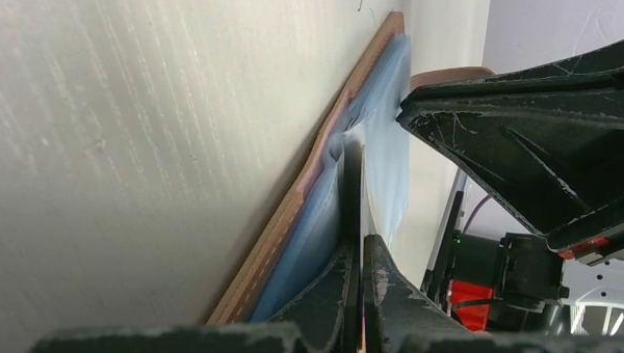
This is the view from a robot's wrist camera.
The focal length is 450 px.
From the lens, the point at <418, 213> is about 0.33 m away.
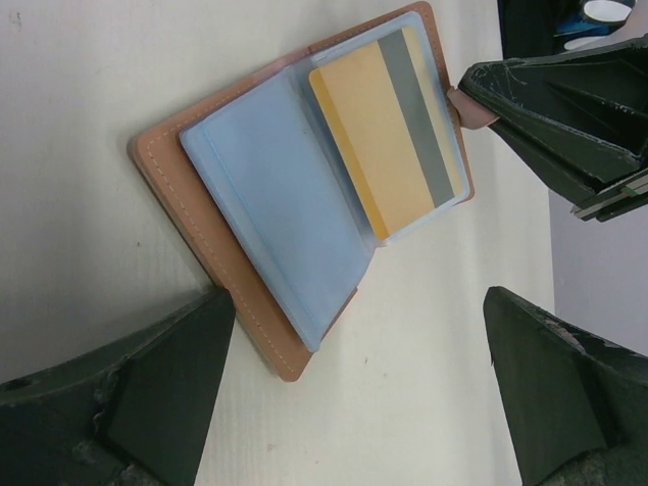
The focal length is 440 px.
From the lens, the point at <264, 323> is about 0.16 m away.
